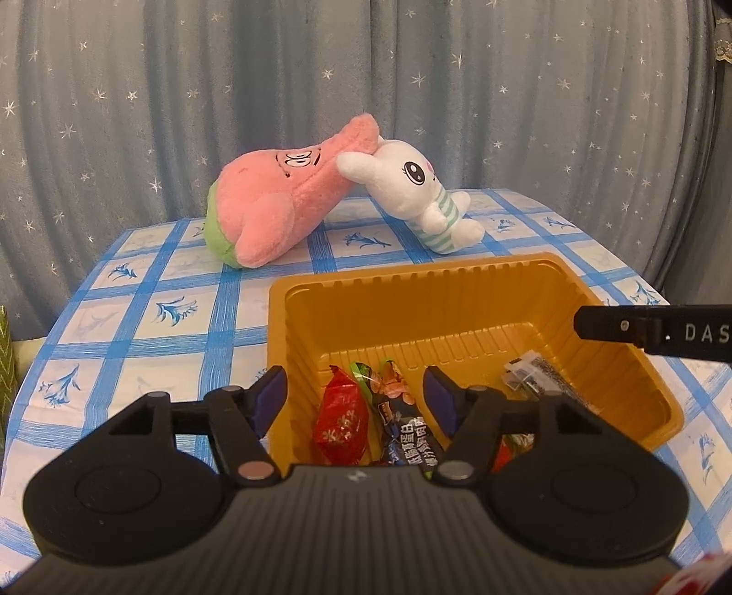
distance the surface at [474, 325] and the surface at [388, 165]
Answer:
18.7 centimeters.
So how far away from us is the surface at [280, 102] in this picture?
Answer:
57.9 centimeters.
Tell which is farther away: the surface at [474, 325] or the surface at [500, 37].
Answer:
The surface at [500, 37].
Estimate the camera's range to the surface at [425, 360].
Answer:
28.1 centimeters.
Which is closest to the camera between the surface at [387, 118] and the surface at [388, 165]?
Answer:
The surface at [388, 165].
How far away from the viewer does the surface at [438, 205] sit?
Answer:
38.5 centimeters.
